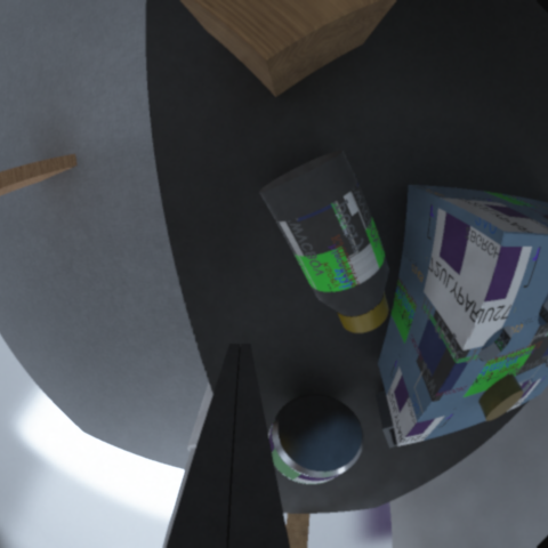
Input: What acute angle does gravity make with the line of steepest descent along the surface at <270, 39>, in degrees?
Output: About 90°
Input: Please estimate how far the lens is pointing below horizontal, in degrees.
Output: About 61°
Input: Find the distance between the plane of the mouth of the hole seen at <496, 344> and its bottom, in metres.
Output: About 0.007 metres
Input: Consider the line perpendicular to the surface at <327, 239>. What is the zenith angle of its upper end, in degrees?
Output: About 8°
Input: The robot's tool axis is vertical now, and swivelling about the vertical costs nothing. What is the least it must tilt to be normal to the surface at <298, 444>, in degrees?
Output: About 90°
